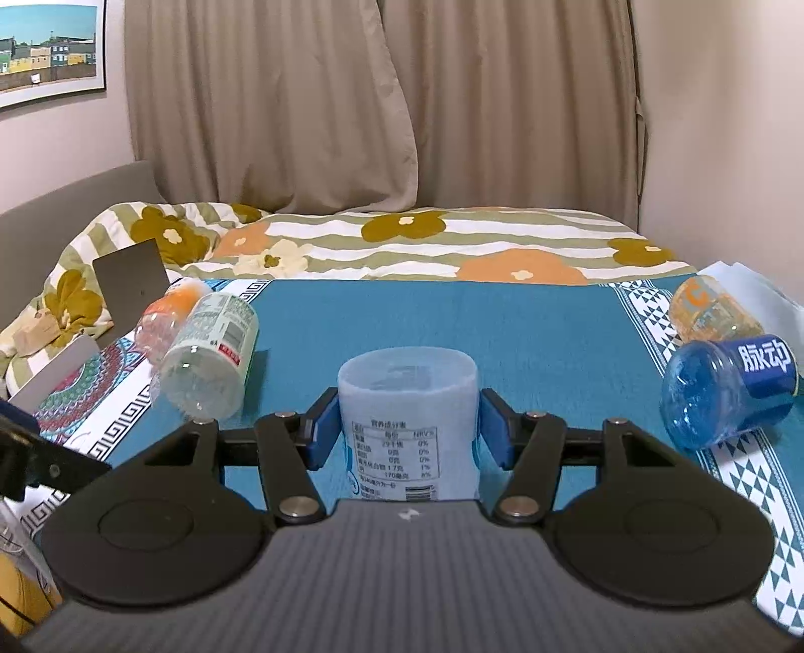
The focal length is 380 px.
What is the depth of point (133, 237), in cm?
97.0
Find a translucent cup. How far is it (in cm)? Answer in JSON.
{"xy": [407, 427], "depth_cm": 11.1}
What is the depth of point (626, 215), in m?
1.178
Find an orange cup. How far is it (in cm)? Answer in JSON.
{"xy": [711, 309], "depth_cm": 20.4}
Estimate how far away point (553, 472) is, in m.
0.066
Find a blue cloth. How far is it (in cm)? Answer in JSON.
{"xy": [528, 342], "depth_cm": 28.5}
